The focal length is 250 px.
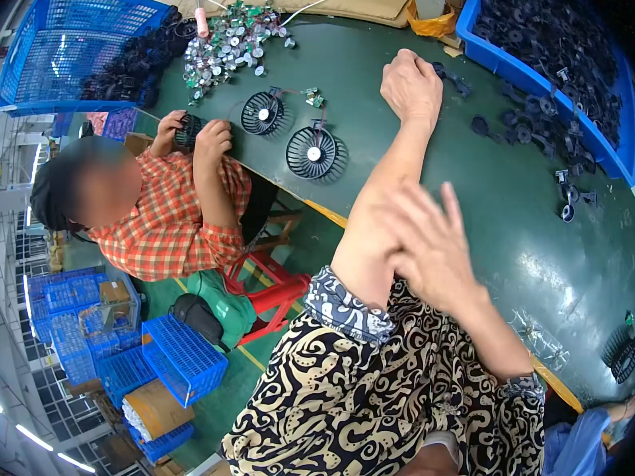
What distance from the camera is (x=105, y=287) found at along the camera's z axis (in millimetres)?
1828

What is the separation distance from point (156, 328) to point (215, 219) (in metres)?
1.566

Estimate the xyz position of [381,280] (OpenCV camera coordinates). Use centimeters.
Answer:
(6.7, 4.3, 24.4)

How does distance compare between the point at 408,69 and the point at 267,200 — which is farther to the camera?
the point at 267,200

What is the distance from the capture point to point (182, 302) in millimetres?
871

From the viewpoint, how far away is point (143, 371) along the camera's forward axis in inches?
73.87

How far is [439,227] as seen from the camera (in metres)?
0.243

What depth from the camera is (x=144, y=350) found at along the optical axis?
59.86 inches

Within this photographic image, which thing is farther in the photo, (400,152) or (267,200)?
(267,200)

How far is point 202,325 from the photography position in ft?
2.724

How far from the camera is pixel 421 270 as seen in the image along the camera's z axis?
0.249 metres

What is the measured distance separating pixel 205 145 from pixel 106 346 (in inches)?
112.65

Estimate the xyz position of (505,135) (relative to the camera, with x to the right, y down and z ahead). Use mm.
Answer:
(277, -151, 255)

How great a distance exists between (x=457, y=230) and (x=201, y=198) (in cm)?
49.6

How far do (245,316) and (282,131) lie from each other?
2.237ft

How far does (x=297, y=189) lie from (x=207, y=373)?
1.557 m

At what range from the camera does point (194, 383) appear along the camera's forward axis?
1.330 meters

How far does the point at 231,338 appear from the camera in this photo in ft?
2.755

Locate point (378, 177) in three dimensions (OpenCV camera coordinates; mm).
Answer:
(71, -70, 273)

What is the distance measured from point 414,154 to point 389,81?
126 mm
